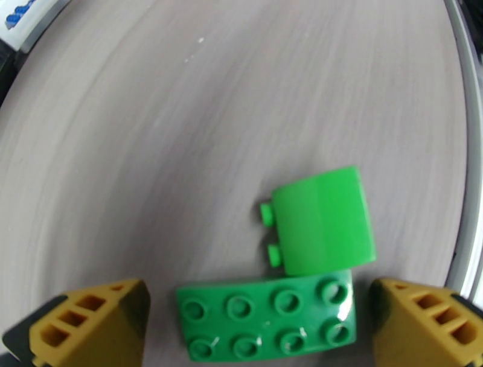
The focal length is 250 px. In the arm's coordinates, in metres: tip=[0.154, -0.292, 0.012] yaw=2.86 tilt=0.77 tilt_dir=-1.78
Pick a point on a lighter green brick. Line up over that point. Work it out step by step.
Lighter green brick: pixel (323, 223)
Spot straight below the gripper: (259, 298)
Error right in the image ~ 0.020 m
Error up in the image ~ 0.028 m
Image right, in the arm's axes = (cos(yaw), sin(yaw)) = (cos(2.86), sin(2.86)) = (-0.961, 0.278)
Image up, in the arm's axes = (-sin(yaw), cos(yaw)) = (-0.278, -0.961)
Move = error right * image right + error up * image up = 0.020 * (-0.961, 0.278) + 0.028 * (-0.278, -0.961) = (-0.027, -0.021) m
Target = tip + move = (0.154, -0.292) + (-0.027, -0.021) = (0.127, -0.313) m
Length of the move = sqrt((-0.027)**2 + (-0.021)**2) = 0.034 m
Lined up already (within 0.02 m)? 0.034 >= 0.02, so no
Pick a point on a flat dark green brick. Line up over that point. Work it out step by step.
Flat dark green brick: pixel (265, 323)
Spot straight below the gripper: (259, 298)
Error right in the image ~ 0.003 m
Error up in the image ~ -0.006 m
Image right, in the arm's axes = (cos(yaw), sin(yaw)) = (cos(2.86), sin(2.86)) = (-0.961, 0.278)
Image up, in the arm's axes = (-sin(yaw), cos(yaw)) = (-0.278, -0.961)
Move = error right * image right + error up * image up = 0.003 * (-0.961, 0.278) + (-0.006) * (-0.278, -0.961) = (-0.001, 0.007) m
Target = tip + move = (0.154, -0.292) + (-0.001, 0.007) = (0.153, -0.285) m
Length of the move = sqrt((-0.001)**2 + 0.007**2) = 0.007 m
Lined up already (within 0.02 m)? 0.007 < 0.02, so yes
